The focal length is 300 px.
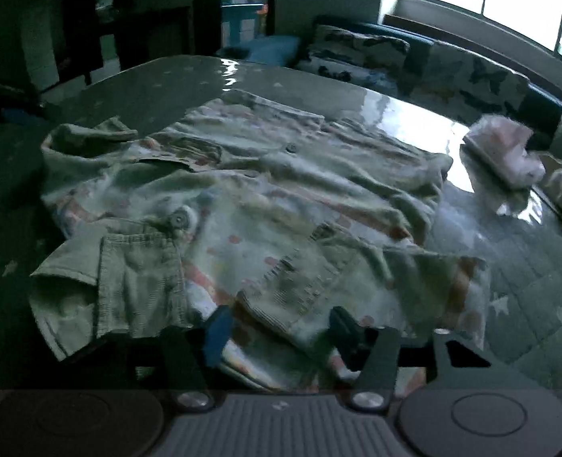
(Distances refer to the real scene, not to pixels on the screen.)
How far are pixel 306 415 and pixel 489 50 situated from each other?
228.9 centimetres

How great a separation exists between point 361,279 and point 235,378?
10.4 centimetres

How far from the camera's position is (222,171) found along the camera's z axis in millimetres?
276

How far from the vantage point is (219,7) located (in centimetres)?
223.0

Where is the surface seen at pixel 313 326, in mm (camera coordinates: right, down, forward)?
(19, 57, 165)

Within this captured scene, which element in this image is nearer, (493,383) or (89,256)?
(493,383)

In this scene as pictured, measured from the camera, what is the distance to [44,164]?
259 mm

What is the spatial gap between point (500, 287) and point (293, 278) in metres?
0.177

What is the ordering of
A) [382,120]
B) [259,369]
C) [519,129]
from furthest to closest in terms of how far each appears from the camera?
1. [382,120]
2. [519,129]
3. [259,369]

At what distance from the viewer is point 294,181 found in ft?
0.913

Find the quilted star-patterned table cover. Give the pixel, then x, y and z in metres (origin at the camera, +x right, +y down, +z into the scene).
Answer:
(529, 284), at (0.228, 0.048, 0.199)

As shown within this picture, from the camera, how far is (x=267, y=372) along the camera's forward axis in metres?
0.146

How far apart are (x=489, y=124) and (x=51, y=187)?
22.75 inches

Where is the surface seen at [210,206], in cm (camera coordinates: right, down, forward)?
(-5.7, -1.8, 23.5)

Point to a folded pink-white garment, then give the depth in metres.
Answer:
[501,155], 0.309 metres

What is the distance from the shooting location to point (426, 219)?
0.229m

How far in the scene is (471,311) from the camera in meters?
0.139

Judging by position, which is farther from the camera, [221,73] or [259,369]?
[221,73]

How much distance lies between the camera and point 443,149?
35.7 centimetres
